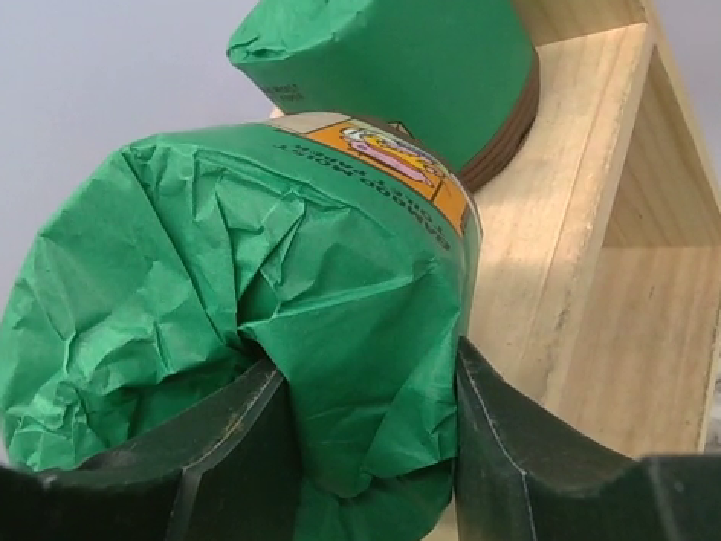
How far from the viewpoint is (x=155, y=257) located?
0.405 feet

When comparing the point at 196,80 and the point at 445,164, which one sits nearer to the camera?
the point at 445,164

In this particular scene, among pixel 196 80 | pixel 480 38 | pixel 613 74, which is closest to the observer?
pixel 480 38

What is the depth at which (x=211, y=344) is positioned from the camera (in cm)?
11.8

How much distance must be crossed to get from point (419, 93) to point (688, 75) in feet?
1.388

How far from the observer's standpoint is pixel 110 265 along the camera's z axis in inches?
4.92

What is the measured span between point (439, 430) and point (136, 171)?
7.9 centimetres

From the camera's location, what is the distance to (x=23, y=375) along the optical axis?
5.05 inches

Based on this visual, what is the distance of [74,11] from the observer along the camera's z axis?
0.397m

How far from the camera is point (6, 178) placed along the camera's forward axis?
0.363 metres

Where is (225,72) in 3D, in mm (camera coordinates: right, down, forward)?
(-105, -155, 475)

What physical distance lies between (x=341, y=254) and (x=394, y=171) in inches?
1.39

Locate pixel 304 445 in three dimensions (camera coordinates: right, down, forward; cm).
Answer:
(-1.1, 3.5, 12.1)

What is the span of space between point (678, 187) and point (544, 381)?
0.238 metres

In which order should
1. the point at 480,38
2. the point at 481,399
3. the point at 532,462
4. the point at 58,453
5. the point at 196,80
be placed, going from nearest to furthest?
the point at 532,462 < the point at 481,399 < the point at 58,453 < the point at 480,38 < the point at 196,80

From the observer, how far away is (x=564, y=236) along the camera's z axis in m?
0.252

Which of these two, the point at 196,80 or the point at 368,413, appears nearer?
the point at 368,413

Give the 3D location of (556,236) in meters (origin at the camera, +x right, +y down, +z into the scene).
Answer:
(0.085, -0.015, 0.254)

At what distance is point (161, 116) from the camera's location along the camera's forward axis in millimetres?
434

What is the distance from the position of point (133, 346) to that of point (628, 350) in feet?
1.300

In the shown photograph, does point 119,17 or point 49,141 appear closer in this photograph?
point 49,141

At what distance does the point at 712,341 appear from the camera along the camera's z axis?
395 millimetres

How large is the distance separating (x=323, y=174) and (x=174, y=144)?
1.17 inches
